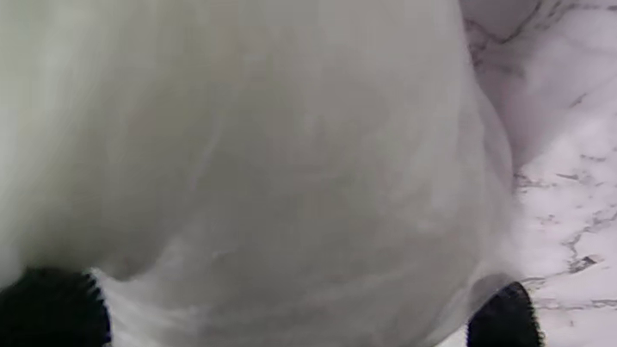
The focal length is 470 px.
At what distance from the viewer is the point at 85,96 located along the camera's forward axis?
0.09m

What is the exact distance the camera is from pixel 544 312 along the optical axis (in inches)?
9.65

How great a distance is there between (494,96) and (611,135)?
1.79 inches

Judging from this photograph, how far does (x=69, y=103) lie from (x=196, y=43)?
27 mm

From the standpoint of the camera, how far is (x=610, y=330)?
0.26 metres

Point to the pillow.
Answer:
(174, 120)

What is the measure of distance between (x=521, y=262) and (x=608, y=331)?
9.4 cm

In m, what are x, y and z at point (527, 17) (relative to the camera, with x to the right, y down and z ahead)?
(0.058, -0.042, 0.130)

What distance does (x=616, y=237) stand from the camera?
0.20m

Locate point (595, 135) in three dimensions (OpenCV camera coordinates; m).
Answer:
(0.094, -0.012, 0.160)

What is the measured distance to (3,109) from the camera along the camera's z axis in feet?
0.29

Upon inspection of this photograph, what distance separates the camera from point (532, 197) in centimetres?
18.2

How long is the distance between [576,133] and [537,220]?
1.79 inches

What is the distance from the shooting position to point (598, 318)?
9.77 inches

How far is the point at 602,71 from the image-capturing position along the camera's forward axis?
5.61 inches
